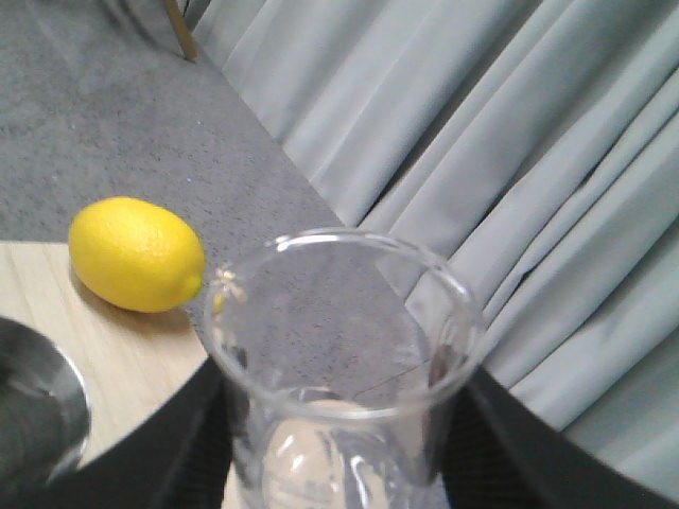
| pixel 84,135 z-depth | 49.4 cm |
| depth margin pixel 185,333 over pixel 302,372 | 22.8 cm |
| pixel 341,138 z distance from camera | 70.0 cm |
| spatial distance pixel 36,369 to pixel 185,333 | 24.2 cm |
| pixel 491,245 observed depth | 55.7 cm |
